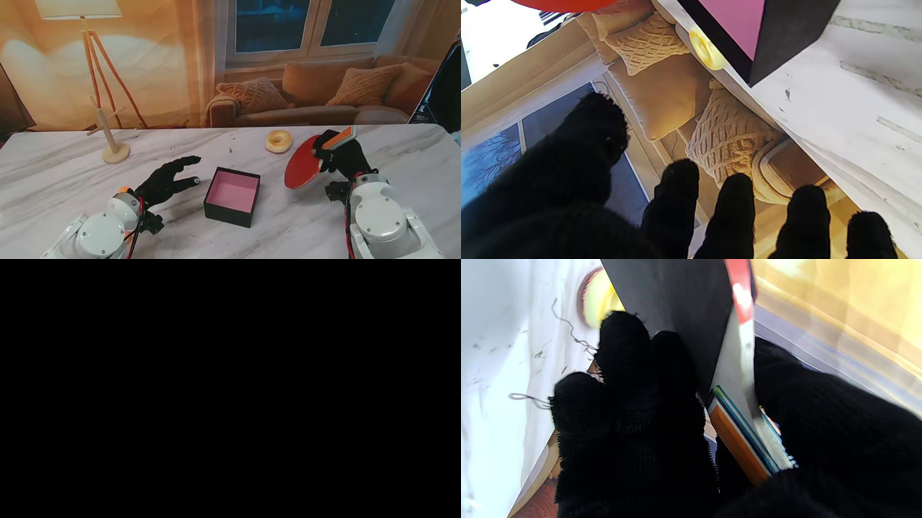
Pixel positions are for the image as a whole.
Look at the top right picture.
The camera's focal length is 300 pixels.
Camera distance of point (666, 45)? Answer in a sentence.
The camera is separated from point (666, 45) by 84.7 cm.
If you stretched a string from point (474, 74) straight to point (665, 100), how long would it be? Answer in a sentence.
The actual distance between point (474, 74) and point (665, 100) is close to 411.8 cm.
How much distance lies between point (577, 62) and point (666, 45), point to point? Answer in a sentence.
Measured point to point, point (577, 62) and point (666, 45) are 28.6 cm apart.
Point (613, 36) to point (712, 94), how far? Answer in a sentence.
Point (613, 36) and point (712, 94) sit about 41.7 cm from each other.
